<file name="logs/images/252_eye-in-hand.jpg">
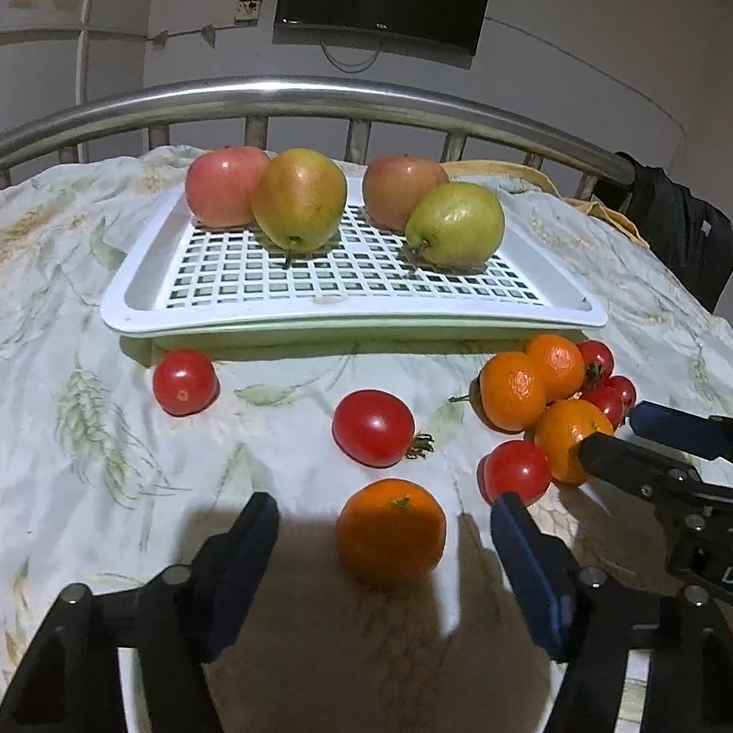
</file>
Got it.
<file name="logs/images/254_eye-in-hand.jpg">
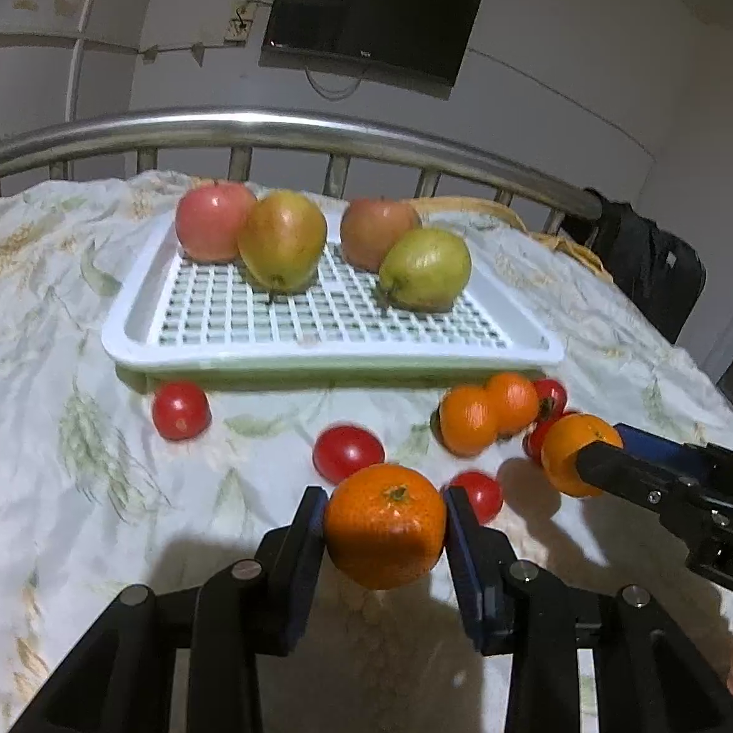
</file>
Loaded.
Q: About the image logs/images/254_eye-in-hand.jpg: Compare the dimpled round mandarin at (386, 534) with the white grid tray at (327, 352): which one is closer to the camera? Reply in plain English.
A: The dimpled round mandarin, I think.
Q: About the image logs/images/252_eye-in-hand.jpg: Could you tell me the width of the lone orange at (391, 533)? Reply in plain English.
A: Approximately 3.6 centimeters.
